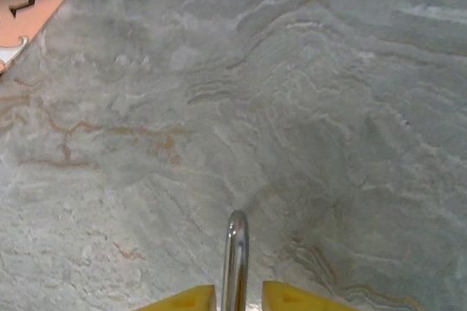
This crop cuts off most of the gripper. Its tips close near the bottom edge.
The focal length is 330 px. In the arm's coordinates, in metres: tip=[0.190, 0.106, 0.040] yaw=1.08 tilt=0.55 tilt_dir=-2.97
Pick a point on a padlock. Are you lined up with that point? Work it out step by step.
Padlock: at (236, 255)
Where the gripper would land: (266, 271)
Gap right in the image ≈ -0.009 m
Gap up in the image ≈ 0.006 m
Image right, in the arm's axes = (cos(yaw), sin(yaw)) = (cos(1.08), sin(1.08)) = (0.471, 0.882)
Image up, in the arm's axes = (-sin(yaw), cos(yaw)) = (-0.882, 0.471)
Move = gap right · image right + gap up · image up = -0.009 · (0.471, 0.882) + 0.006 · (-0.882, 0.471) = (-0.010, -0.005) m
Goal = tip + move = (0.190, 0.106) + (-0.010, -0.005) = (0.180, 0.101) m
Distance to move = √((-0.010)² + (-0.005)²) = 0.011 m
Lined up (within 0.02 m)? 0.011 < 0.02, so yes
